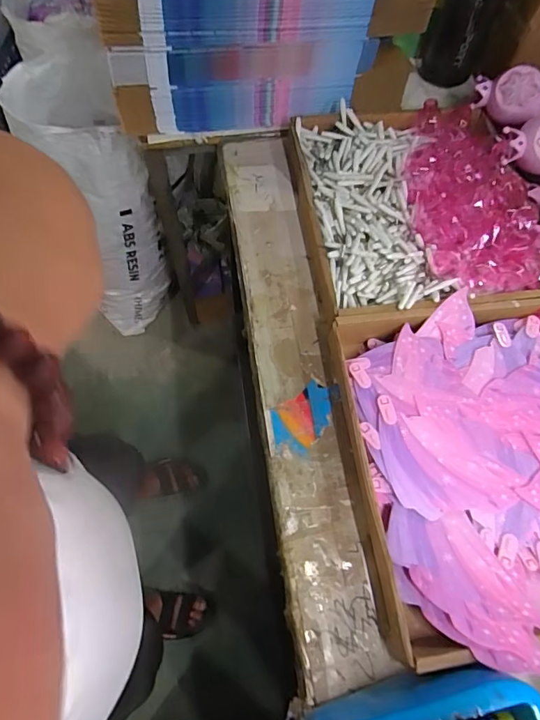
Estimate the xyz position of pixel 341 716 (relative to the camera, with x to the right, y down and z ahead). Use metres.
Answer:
(0.066, 0.324, 0.440)

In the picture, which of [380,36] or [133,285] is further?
[133,285]

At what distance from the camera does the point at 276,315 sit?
653mm

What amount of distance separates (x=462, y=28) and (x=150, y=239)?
0.806 metres

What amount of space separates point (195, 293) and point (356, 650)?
0.998m

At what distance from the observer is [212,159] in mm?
1040

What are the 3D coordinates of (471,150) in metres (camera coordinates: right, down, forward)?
(0.308, -0.321, 0.680)

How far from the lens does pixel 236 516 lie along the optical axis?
4.123 ft

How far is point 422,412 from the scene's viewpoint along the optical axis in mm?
561

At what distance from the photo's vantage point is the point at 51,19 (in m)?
1.110

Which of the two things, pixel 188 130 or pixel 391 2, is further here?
pixel 188 130

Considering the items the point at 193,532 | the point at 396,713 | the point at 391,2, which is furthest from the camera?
the point at 193,532

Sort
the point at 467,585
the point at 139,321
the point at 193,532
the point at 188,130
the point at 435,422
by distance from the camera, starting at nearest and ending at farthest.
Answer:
the point at 467,585 < the point at 435,422 < the point at 188,130 < the point at 193,532 < the point at 139,321

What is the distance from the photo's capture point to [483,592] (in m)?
0.481

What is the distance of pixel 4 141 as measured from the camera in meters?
0.221

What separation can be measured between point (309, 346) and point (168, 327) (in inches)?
34.88

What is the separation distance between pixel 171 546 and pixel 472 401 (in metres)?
0.921

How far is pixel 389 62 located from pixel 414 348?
53.4 cm

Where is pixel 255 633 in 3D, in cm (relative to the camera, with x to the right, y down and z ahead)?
(-3.5, 64.7, 113.2)

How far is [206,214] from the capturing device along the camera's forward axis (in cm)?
103.5

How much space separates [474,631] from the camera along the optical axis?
45.9 cm

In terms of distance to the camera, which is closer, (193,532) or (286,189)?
(286,189)

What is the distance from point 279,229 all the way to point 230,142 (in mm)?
209
